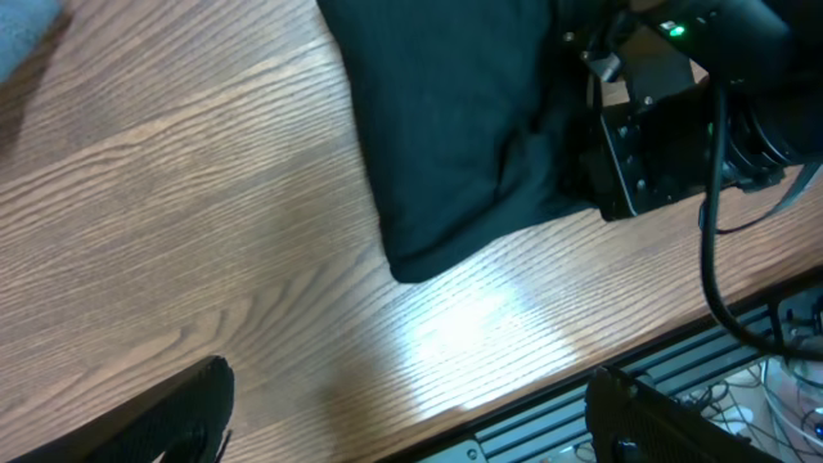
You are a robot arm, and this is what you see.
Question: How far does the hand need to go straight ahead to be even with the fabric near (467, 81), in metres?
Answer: approximately 0.269 meters

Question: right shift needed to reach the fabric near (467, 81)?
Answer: yes

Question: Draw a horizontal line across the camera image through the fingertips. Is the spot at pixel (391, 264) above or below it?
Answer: above

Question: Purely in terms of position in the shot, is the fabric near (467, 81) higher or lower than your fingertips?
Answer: higher

